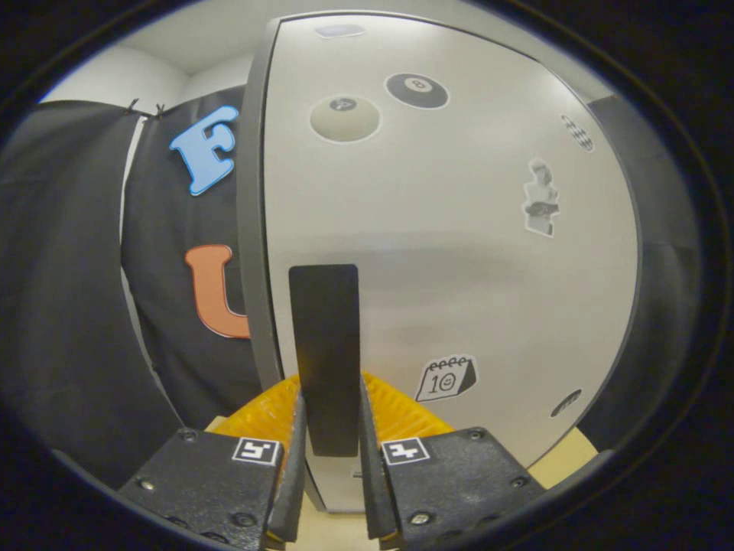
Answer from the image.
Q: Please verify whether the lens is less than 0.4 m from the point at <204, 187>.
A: no
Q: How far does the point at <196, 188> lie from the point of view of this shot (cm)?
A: 57.5 cm.
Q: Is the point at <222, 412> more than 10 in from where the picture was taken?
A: yes
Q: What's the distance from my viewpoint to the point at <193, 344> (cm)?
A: That's 55.3 cm.
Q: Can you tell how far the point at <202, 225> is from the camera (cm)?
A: It's roughly 57.1 cm from the lens.
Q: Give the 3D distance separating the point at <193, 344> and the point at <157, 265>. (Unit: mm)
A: My estimate is 303 mm.
